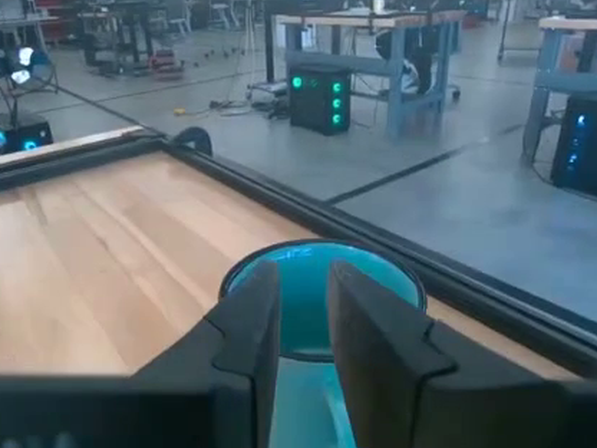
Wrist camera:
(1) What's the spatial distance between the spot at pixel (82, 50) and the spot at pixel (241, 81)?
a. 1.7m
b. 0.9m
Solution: a.
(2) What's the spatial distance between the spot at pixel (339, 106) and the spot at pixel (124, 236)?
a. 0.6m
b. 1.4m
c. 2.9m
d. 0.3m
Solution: c.
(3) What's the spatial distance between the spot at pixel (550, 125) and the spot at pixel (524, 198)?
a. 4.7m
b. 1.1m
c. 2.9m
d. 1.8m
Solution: b.
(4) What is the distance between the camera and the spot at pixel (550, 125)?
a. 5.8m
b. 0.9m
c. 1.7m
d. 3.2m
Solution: d.
